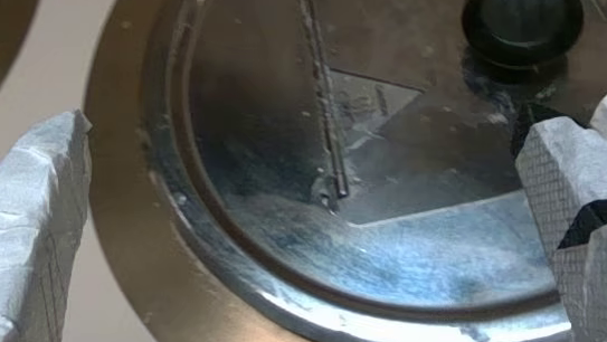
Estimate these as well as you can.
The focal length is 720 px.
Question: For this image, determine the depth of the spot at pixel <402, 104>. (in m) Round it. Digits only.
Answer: 0.28

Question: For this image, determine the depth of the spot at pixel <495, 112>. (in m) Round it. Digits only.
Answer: 0.27

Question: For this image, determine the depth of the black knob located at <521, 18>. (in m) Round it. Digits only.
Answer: 0.27

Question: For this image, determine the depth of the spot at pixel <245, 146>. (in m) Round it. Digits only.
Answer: 0.28

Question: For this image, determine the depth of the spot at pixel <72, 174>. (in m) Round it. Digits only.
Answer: 0.11

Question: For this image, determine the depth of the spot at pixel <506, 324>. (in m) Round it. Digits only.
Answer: 0.24

